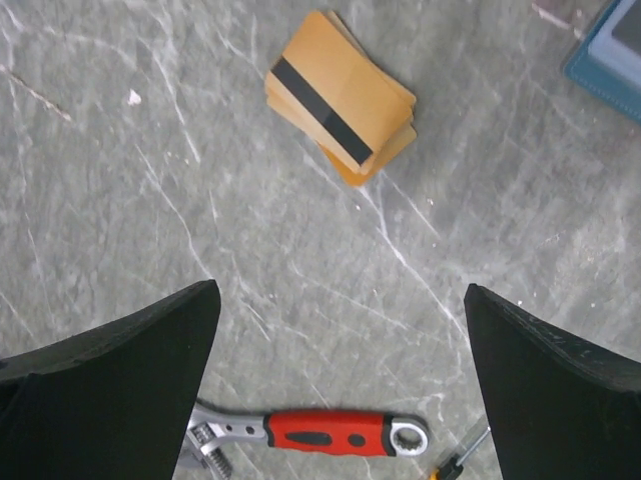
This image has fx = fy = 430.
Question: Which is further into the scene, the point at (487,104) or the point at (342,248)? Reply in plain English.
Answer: The point at (342,248) is deeper.

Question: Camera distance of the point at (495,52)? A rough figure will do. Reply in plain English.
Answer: That's 245 millimetres.

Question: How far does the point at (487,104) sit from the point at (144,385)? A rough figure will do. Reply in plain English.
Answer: Best guess: 237 millimetres.

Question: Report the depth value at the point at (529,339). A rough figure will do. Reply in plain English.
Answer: The point at (529,339) sits about 91 millimetres away.

